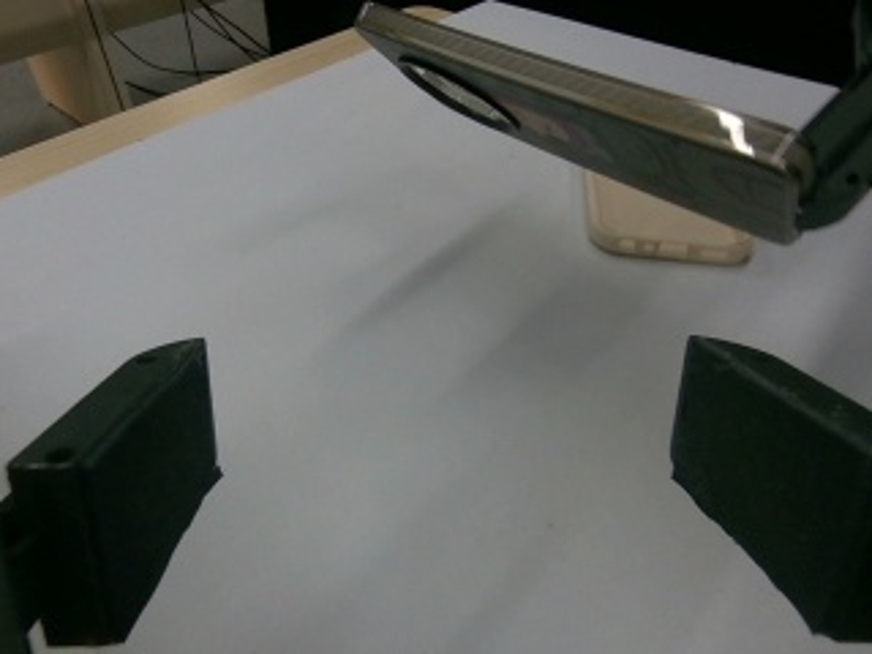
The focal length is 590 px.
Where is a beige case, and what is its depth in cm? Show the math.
Pixel: (644, 227)
Edges: (585, 206), (730, 263)
Span in the image = √((730 - 585)² + (263 - 206)²) = 156 px
Physical span ≈ 8.0 cm
Distance = focal length × physical span / span in the image = 590 × 8.0 / 156 = 30.3 cm
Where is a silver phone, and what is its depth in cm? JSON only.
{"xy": [709, 156], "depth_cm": 15.7}
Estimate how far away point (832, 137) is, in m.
0.16
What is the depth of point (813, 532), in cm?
7.1
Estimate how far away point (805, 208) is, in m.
0.16
